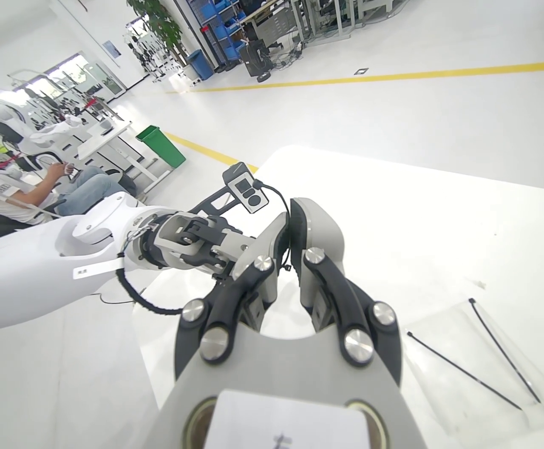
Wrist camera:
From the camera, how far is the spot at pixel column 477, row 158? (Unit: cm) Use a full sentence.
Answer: From the lens, the spot at pixel column 477, row 158 is about 105.5 centimeters away.
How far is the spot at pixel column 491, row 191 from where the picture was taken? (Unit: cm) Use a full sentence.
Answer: The camera sees the spot at pixel column 491, row 191 at a depth of 29.8 centimeters.
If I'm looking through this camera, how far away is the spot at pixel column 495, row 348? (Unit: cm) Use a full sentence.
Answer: The spot at pixel column 495, row 348 is at a depth of 20.5 centimeters.
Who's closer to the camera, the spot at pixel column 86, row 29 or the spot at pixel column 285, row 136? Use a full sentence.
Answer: For the spot at pixel column 86, row 29 versus the spot at pixel column 285, row 136, closer to the camera is the spot at pixel column 285, row 136.
